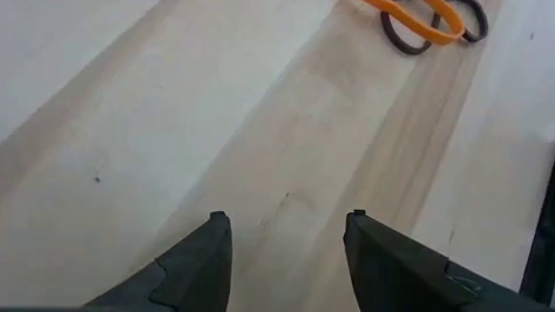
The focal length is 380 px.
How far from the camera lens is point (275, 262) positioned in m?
0.121

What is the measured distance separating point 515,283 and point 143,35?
0.596ft

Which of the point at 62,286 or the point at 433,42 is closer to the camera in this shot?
the point at 62,286

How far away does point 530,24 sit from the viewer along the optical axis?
0.732ft

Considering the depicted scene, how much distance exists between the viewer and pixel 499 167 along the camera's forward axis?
0.182m

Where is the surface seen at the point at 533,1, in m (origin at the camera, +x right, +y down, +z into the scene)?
(0.149, -0.090, 0.230)

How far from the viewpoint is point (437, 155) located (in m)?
0.165

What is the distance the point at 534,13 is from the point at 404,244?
0.698 ft

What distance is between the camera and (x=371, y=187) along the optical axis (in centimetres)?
14.5

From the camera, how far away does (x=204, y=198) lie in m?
0.114

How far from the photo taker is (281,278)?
121 mm

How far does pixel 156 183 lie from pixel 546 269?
17.8cm

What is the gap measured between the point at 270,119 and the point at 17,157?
7.6 cm

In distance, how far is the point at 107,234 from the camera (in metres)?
0.100

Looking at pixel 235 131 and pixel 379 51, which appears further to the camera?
pixel 379 51

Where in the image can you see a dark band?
(411, 6)

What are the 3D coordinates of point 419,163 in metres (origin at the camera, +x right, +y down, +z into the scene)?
(0.058, 0.003, 0.159)

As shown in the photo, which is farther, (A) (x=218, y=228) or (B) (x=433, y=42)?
(B) (x=433, y=42)
